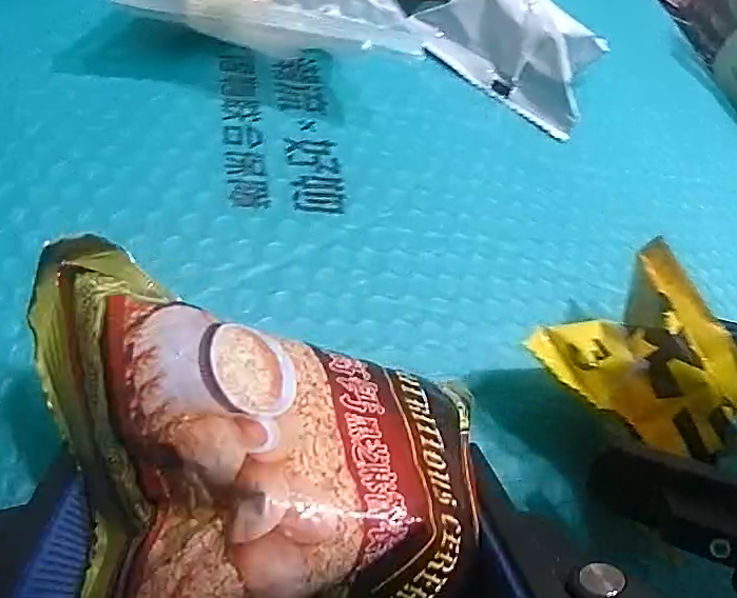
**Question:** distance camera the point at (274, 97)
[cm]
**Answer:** 19.8 centimetres

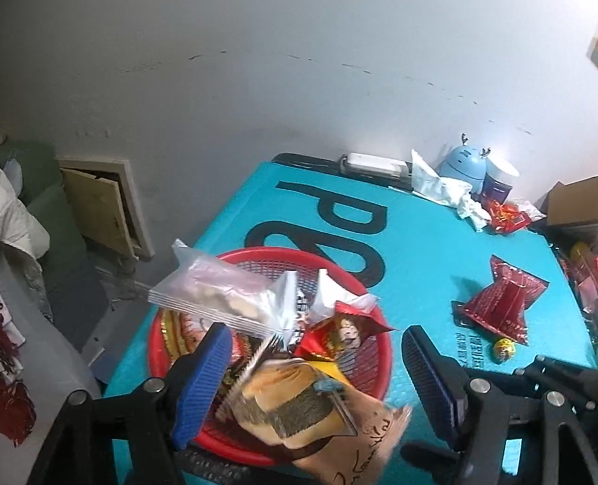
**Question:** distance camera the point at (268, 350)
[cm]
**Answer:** 17.9 centimetres

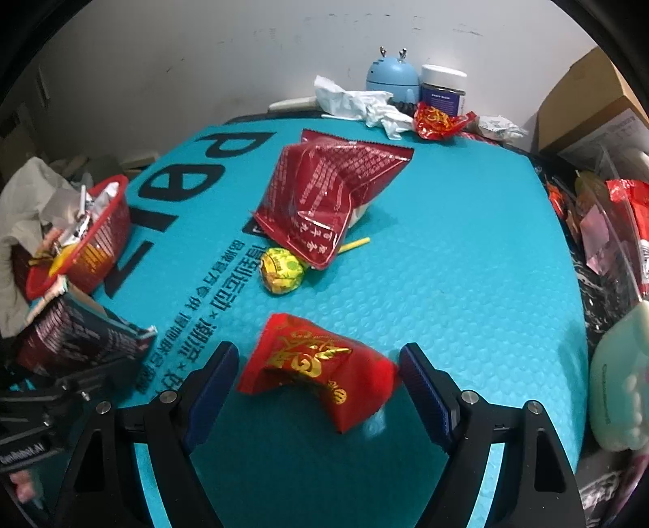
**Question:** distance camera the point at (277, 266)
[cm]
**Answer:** 14.0 centimetres

